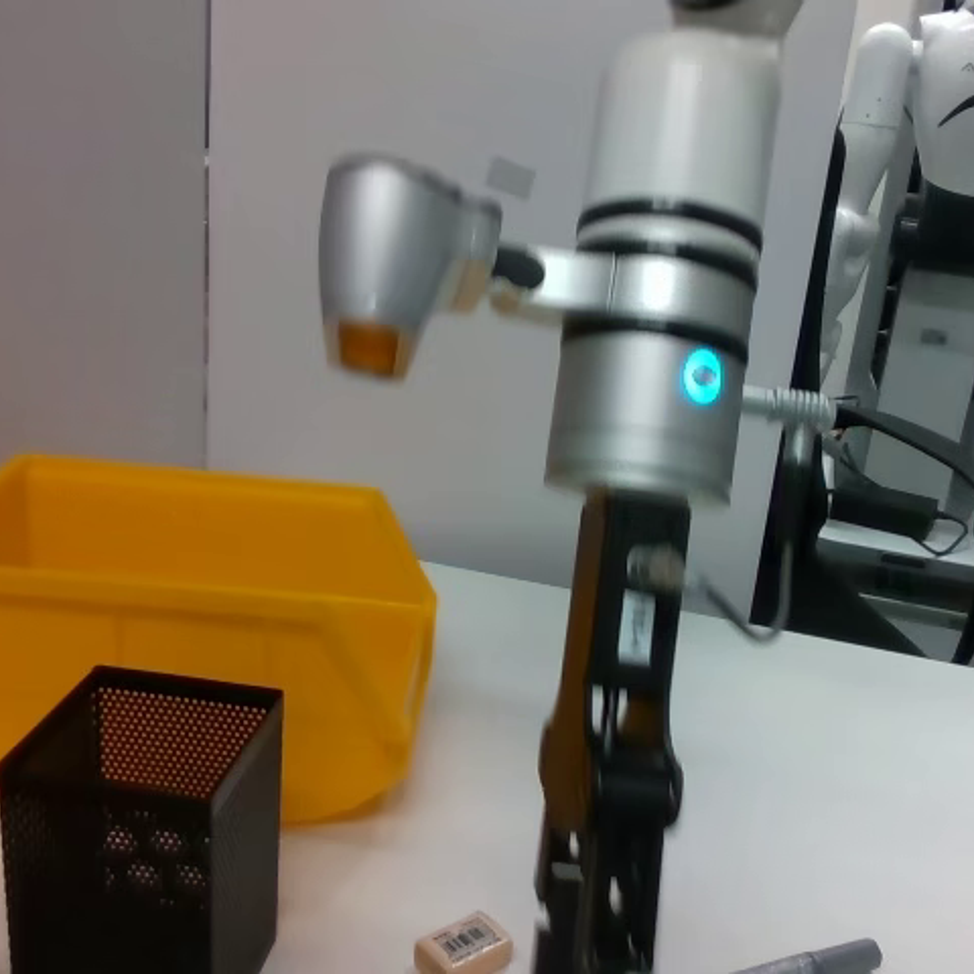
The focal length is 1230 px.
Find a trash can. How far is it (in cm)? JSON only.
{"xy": [181, 611], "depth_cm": 50.5}
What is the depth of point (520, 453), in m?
0.85
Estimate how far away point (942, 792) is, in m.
0.63
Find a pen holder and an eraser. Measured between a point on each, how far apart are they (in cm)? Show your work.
Pen holder: pixel (141, 841), depth ≈ 39.3 cm
Eraser: pixel (465, 944), depth ≈ 47.4 cm
Offset across the image ≈ 11.5 cm
Depth offset = 47.4 − 39.3 = 8.1 cm
Straight-line distance = √(offset across the image² + depth offset²) = √(11.5² + 8.1²) = 14.1 cm
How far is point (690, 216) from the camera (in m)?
0.39
